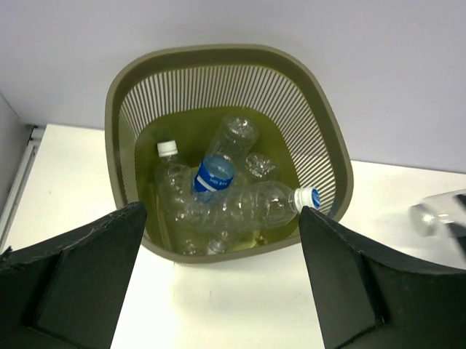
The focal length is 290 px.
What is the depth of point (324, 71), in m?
0.432
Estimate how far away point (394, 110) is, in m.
0.506
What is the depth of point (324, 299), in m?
0.108
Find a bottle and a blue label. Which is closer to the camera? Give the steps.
Bottle: at (237, 136), depth ≈ 43.2 cm
Blue label: at (206, 182), depth ≈ 48.1 cm
Compare the depths: 43.2 < 48.1
Answer: bottle
